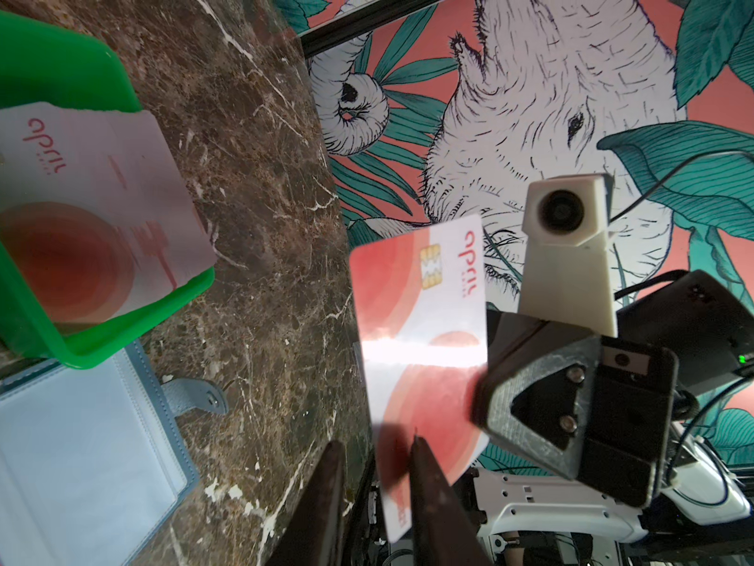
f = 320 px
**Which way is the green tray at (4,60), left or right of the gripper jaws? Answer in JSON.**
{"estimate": "left"}

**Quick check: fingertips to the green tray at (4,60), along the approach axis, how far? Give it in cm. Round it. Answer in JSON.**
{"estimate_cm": 10}

